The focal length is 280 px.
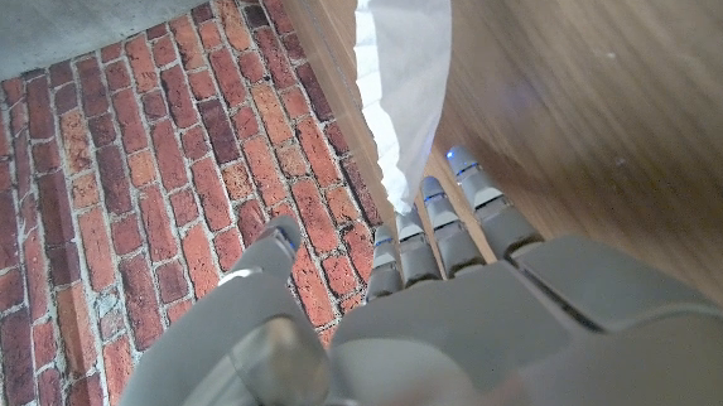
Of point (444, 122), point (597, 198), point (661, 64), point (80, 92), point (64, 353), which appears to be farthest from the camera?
point (80, 92)

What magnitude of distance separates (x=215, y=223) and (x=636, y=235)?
726 millimetres

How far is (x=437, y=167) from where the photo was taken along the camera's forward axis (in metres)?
0.250

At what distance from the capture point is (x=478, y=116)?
0.547 feet

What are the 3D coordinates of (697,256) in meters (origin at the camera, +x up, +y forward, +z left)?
(-0.016, 0.090, -0.111)

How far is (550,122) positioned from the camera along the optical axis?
0.123 m

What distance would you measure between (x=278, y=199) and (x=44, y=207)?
56.2 cm

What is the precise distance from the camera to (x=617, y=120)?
98 millimetres

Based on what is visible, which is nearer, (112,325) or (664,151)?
(664,151)

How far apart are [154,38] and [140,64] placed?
8.8 cm

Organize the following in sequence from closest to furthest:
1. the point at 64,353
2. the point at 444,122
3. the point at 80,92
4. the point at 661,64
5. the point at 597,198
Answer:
the point at 661,64 → the point at 597,198 → the point at 444,122 → the point at 64,353 → the point at 80,92

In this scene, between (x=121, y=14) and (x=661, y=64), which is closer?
(x=661, y=64)

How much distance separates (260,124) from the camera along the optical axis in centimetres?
75.2

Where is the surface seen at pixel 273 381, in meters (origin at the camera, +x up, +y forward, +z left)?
(-0.029, 0.050, 0.016)

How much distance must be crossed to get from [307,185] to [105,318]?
1.658 feet

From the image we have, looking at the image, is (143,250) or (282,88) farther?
(282,88)

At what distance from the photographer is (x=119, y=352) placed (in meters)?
0.593

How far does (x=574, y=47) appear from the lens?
0.102m

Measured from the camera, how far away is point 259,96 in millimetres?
777

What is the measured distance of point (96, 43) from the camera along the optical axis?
83.9cm

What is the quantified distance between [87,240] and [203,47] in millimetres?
549

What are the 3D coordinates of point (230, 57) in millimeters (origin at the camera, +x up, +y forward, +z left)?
(379, 816, 371)

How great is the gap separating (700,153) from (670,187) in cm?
1.4
